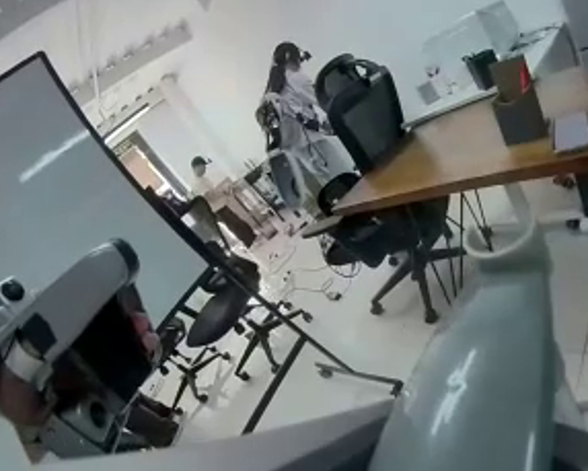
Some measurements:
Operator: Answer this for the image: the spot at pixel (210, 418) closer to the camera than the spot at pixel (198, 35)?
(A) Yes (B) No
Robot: A
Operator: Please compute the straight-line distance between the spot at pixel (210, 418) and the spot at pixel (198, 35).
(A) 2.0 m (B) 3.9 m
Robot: B
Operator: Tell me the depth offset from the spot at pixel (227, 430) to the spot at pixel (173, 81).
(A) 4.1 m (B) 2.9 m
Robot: B
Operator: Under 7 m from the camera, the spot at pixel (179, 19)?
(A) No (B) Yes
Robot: B
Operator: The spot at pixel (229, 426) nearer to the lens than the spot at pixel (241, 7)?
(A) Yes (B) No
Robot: A
